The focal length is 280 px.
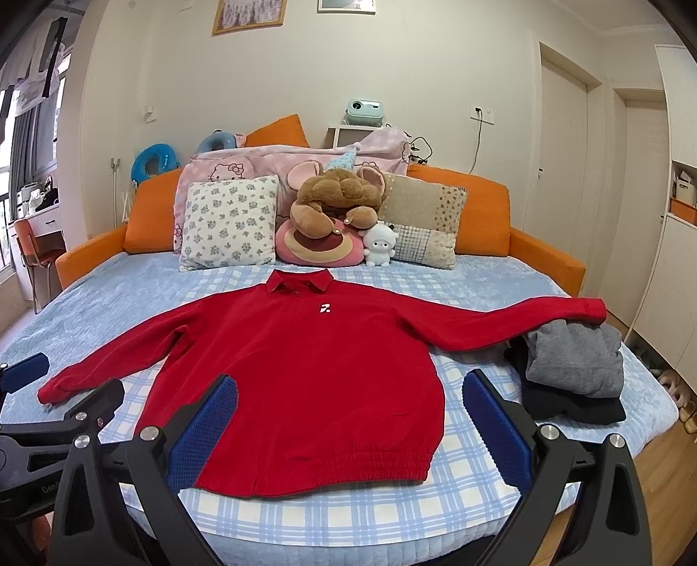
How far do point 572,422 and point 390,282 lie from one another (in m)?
0.696

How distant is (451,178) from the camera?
1.227 metres

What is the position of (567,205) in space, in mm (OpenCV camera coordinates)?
(1680, -623, 1614)

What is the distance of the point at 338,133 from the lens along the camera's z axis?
1218 millimetres

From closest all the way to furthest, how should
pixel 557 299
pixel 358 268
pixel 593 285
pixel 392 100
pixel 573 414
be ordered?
pixel 573 414
pixel 557 299
pixel 358 268
pixel 392 100
pixel 593 285

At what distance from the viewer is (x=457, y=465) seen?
0.317 meters

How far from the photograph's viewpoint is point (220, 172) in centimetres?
110.4

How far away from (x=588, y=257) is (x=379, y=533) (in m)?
2.610

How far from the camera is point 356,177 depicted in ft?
3.424

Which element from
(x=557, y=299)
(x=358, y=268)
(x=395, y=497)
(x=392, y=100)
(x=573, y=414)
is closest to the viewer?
(x=395, y=497)

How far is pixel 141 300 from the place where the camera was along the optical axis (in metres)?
0.732

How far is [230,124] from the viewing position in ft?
4.138

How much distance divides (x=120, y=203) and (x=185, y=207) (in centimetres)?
65.9

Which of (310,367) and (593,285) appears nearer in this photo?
(310,367)

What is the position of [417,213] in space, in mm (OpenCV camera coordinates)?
(271, -275, 1060)

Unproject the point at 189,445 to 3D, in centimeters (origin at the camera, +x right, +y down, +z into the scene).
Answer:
(-5.3, 5.3, 7.0)

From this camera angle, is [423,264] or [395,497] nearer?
[395,497]

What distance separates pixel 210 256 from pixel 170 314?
389mm

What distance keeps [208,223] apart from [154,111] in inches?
41.52

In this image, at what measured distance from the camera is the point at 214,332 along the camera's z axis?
604 millimetres

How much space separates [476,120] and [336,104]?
810 millimetres

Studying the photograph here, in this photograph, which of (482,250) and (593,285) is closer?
(482,250)

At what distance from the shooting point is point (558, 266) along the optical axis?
90.6 cm
